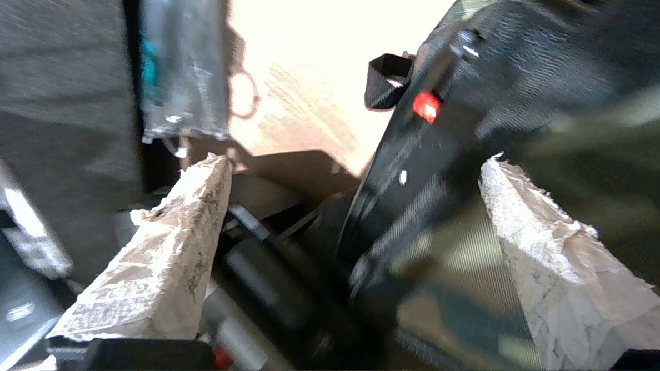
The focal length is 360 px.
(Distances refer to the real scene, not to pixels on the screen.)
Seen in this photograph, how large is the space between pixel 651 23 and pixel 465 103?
7.9cm

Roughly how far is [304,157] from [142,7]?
1.094 ft

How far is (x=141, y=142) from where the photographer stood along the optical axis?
70.5 cm

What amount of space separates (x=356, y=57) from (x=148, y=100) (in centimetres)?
42.2

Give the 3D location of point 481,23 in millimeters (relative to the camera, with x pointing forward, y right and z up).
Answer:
(181, 76, 81)

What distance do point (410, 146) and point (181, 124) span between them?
0.54 m

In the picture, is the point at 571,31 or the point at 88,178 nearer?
the point at 571,31

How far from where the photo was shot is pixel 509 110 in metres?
0.18

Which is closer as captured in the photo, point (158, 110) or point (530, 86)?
point (530, 86)

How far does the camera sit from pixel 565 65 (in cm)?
16.1

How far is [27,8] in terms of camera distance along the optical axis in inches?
17.24

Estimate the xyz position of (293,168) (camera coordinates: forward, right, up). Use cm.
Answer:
(58.4, -5.9, 2.7)

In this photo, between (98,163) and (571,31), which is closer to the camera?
(571,31)

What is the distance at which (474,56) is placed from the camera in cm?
18.8

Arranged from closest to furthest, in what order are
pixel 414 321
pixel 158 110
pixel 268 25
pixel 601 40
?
pixel 601 40
pixel 414 321
pixel 268 25
pixel 158 110

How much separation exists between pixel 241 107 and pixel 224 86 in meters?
0.04

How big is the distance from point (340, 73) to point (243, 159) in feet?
1.02

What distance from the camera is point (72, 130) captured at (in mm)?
579

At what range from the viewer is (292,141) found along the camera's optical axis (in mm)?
558

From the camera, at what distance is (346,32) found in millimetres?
417

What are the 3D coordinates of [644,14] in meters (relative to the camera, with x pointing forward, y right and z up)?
(0.139, 0.120, 0.066)

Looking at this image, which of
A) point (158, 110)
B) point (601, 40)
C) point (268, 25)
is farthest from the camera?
point (158, 110)

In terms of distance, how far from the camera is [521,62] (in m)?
0.17
